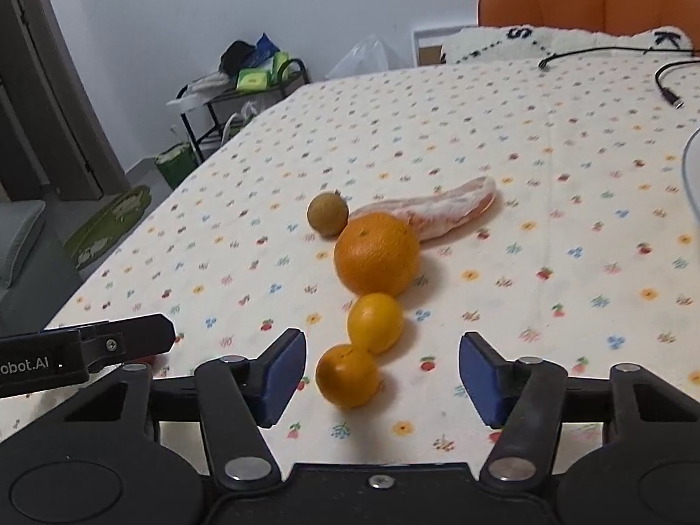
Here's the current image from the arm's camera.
How wide is the small orange near x=346, y=376, so I know how far to open the claw, in mm? Leave out the unit. 25
Checking: how far is the small yellow fruit near x=376, y=321 from my camera right now, in mm? Leave out the unit. 181
